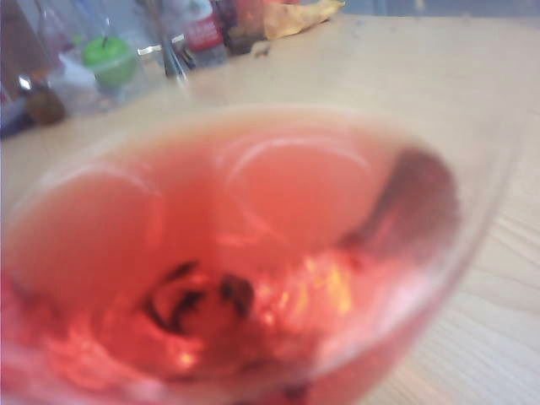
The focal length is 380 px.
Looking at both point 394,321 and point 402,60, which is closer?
point 394,321

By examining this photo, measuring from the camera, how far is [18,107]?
27.10 inches

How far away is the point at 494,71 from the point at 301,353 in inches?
15.60

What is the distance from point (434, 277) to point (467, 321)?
0.037 meters

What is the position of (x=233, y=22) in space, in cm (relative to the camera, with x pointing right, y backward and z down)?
(-8.5, -79.0, -36.7)

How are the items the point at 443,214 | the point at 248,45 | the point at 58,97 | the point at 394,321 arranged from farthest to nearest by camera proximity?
the point at 248,45 → the point at 58,97 → the point at 443,214 → the point at 394,321

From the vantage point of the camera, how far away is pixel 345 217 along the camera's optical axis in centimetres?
27.9

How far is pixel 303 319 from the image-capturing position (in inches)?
8.56

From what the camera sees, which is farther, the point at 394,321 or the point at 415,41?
the point at 415,41

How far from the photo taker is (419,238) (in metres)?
0.247

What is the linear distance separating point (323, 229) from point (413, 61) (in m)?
0.366

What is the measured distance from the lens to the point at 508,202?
24.9 cm

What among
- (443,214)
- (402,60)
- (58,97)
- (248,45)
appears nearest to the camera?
(443,214)

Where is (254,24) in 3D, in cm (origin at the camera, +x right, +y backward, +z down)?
(-4.3, -80.9, -37.2)

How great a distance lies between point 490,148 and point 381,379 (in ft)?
0.710

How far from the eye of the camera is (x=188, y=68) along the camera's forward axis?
774 millimetres

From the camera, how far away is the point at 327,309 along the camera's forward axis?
0.716 feet

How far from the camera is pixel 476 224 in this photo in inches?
9.41

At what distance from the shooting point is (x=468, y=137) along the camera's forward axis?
326 mm

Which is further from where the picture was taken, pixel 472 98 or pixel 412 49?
pixel 412 49

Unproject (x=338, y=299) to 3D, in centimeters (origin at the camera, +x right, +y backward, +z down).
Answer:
(3.7, -22.2, 5.6)

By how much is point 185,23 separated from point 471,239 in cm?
68.4

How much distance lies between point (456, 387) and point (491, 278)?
67mm
